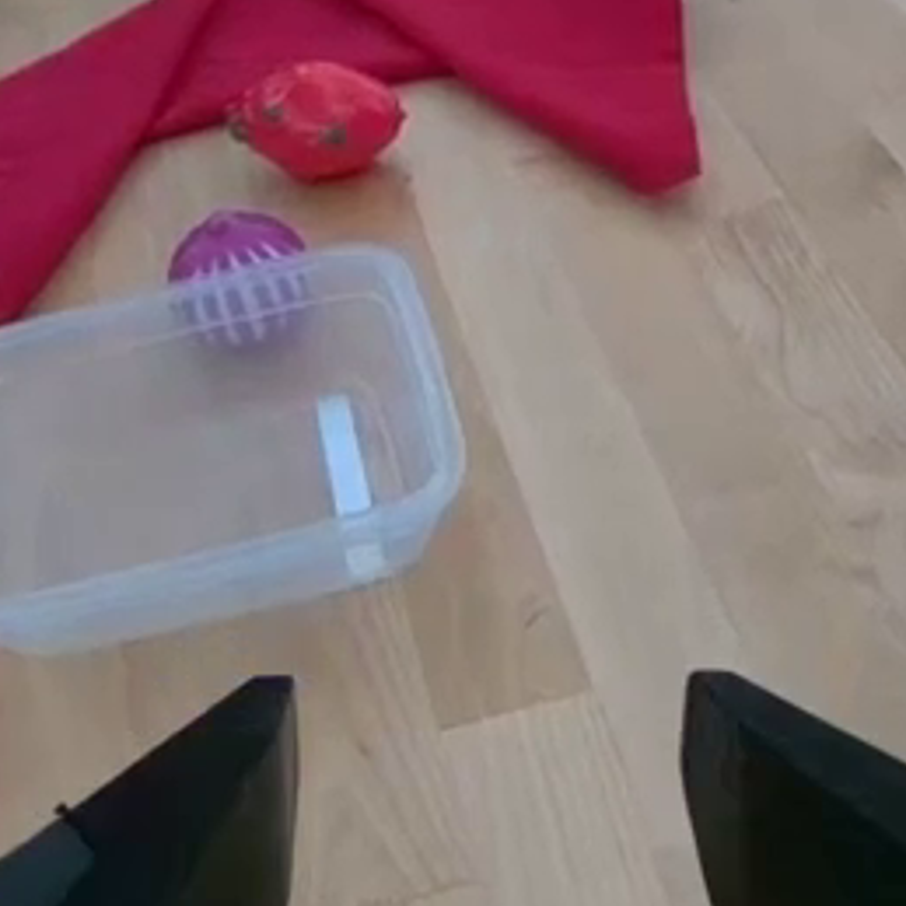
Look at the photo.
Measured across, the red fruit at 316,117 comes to 58 mm.
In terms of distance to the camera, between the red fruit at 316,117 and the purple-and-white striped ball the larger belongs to the red fruit.
